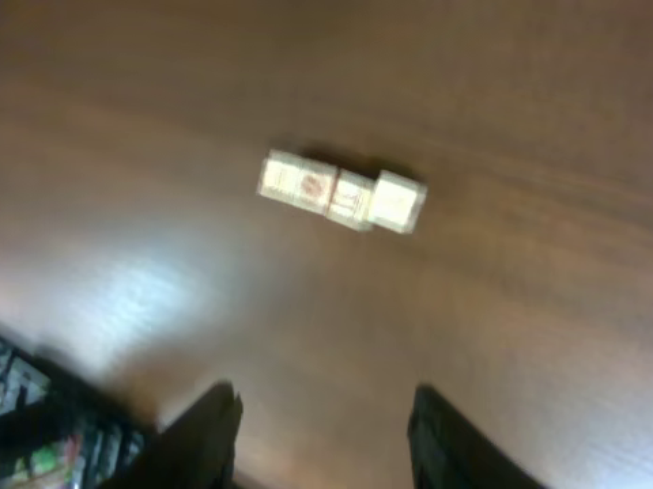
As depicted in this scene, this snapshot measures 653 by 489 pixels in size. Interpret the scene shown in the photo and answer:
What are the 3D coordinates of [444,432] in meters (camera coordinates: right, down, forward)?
(0.019, 0.030, 0.071)

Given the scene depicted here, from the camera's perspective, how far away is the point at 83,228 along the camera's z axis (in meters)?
0.498

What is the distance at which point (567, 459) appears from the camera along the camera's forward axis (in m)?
0.307

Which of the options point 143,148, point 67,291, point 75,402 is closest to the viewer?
point 143,148

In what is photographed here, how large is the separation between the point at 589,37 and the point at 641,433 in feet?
0.864

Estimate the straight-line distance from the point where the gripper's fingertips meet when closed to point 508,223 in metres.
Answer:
0.261

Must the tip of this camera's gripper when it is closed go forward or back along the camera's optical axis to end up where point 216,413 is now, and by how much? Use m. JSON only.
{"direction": "back", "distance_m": 0.018}

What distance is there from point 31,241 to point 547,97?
0.575m

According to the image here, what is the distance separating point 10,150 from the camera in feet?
1.793

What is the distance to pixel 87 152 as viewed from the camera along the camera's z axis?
0.488 metres

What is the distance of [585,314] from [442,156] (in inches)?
5.79

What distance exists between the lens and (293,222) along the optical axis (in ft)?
1.267

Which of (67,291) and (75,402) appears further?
(67,291)

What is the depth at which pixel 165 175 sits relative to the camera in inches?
17.45

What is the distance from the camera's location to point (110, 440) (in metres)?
0.464

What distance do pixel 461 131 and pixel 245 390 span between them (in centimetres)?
29.8

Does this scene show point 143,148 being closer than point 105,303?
Yes

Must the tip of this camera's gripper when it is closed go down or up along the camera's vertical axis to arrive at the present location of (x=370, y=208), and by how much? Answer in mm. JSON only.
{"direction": "up", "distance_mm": 61}

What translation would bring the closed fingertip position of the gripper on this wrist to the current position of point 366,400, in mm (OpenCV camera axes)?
(35, 95, 272)

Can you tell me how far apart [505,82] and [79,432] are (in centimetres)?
54.3

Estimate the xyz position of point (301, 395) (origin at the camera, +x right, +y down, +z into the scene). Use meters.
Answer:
(-0.022, 0.135, 0.392)

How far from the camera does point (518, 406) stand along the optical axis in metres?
0.319

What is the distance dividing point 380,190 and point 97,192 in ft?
1.105

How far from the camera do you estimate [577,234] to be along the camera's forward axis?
0.298 metres

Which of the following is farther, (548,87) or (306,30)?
(306,30)

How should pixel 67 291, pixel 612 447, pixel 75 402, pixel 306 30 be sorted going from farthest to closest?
pixel 67 291 → pixel 75 402 → pixel 306 30 → pixel 612 447

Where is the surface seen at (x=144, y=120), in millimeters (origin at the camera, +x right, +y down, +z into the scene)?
(-188, -129, 452)
